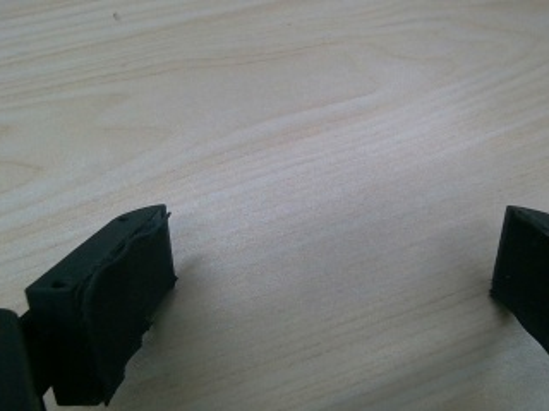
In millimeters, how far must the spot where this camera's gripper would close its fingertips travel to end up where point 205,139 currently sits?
51

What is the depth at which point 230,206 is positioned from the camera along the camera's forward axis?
0.371 ft

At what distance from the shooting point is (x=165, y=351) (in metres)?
0.096

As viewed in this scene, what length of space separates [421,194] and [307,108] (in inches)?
1.88

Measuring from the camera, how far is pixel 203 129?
127 mm

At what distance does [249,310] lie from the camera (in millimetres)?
99

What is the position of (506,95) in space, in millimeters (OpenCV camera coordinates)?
(82, -39, 125)

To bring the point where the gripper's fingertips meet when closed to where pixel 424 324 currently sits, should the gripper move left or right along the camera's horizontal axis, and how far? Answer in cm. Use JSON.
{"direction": "right", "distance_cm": 2.1}

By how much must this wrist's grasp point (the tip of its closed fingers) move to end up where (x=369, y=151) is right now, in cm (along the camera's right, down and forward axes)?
(1.3, -2.5, 0.5)

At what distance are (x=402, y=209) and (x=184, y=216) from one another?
0.065m

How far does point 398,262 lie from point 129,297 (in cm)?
6.8

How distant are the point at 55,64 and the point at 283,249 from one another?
11.5 centimetres

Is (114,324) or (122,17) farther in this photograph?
(122,17)

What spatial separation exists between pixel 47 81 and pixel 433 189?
14.2 cm

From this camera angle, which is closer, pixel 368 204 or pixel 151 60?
pixel 368 204

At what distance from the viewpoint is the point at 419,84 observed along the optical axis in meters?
0.129

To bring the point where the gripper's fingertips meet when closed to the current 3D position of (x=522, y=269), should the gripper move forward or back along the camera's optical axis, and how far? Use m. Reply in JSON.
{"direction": "back", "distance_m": 0.037}

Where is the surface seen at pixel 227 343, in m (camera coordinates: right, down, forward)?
(-0.012, 0.035, 0.096)

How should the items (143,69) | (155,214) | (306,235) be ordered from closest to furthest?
(155,214) → (306,235) → (143,69)

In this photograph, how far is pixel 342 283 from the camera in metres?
0.100

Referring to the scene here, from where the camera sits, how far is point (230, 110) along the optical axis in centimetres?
13.0

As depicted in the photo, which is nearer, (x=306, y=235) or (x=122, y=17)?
(x=306, y=235)

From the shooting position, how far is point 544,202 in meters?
0.105

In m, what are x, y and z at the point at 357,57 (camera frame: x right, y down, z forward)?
(0.031, -0.056, 0.137)

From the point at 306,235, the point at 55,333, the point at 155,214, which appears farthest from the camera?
the point at 306,235

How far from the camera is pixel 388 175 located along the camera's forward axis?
114 mm
